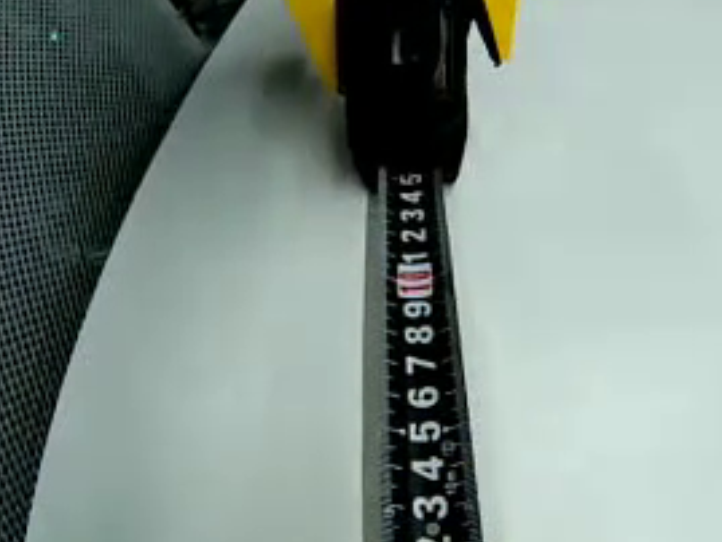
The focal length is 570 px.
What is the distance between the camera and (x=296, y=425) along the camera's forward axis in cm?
15.5

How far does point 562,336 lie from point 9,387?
19.6 centimetres

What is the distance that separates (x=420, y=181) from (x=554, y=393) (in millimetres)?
90

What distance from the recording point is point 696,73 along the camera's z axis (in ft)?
0.885

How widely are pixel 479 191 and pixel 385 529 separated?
0.444 feet

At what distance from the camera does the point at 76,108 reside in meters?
0.245

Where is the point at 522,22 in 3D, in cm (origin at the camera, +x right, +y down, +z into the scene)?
(9.3, -15.3, 31.3)

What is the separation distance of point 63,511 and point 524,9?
35.8 cm

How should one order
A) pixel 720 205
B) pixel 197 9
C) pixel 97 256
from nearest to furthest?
pixel 720 205 → pixel 97 256 → pixel 197 9

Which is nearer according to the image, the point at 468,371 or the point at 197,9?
the point at 468,371

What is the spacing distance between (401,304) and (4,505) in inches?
6.08

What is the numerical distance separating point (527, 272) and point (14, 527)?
7.87 inches

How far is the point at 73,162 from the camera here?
0.239m

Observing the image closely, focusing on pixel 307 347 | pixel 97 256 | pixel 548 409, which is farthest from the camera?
pixel 97 256

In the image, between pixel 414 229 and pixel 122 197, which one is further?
pixel 122 197

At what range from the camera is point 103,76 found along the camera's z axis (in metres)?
0.264

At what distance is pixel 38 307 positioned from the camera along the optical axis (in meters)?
0.204

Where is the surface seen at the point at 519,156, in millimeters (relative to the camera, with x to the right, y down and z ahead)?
(64, -48, 225)

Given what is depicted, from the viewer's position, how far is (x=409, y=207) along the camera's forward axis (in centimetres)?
19.5

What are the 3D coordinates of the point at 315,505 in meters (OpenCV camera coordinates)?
(-0.013, 0.060, 0.139)

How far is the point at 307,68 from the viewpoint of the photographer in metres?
0.293

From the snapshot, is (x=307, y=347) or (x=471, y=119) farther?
(x=471, y=119)

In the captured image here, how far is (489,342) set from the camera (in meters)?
0.167
